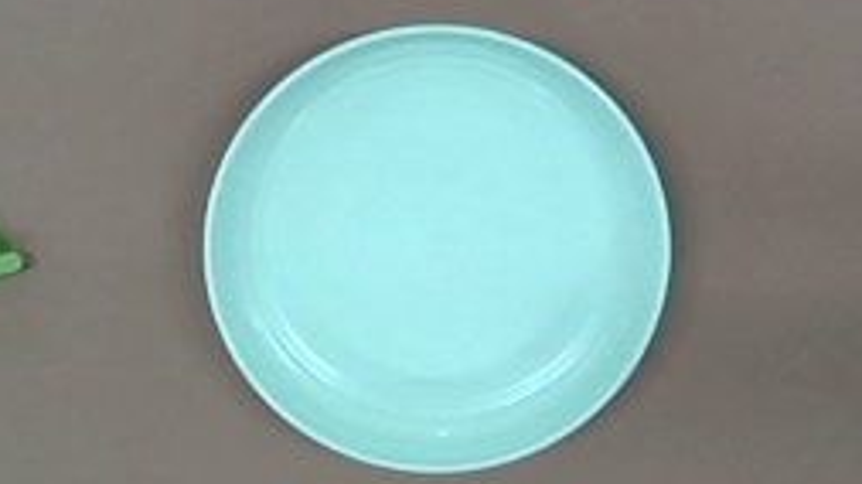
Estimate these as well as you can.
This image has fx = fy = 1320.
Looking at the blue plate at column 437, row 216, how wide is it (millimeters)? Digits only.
198
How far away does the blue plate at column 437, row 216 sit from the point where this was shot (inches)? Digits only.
22.8
